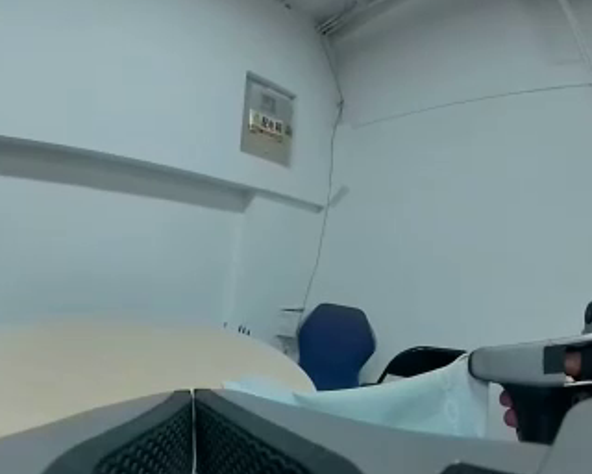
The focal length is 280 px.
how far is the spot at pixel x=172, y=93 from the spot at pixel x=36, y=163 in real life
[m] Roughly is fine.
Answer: Straight line: 0.77 m.
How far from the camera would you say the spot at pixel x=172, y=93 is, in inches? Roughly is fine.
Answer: Maybe 50 in.
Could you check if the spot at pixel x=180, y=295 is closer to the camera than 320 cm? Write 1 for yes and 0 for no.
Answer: 1
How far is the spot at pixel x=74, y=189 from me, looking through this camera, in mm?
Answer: Somewhere near 1033 mm.
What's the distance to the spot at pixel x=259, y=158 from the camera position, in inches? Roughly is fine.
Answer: Roughly 67 in from the viewpoint.
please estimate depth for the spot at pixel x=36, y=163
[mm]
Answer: It's 886 mm away.
